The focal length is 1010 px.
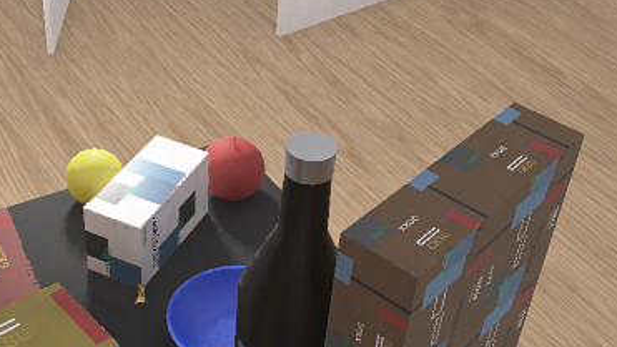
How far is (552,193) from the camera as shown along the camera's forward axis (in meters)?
0.651

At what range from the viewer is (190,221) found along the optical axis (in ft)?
3.174

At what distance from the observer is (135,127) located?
7.137ft

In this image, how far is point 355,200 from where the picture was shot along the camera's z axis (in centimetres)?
203.9

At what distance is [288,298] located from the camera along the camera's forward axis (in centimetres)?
62.5

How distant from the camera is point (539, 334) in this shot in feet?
5.843
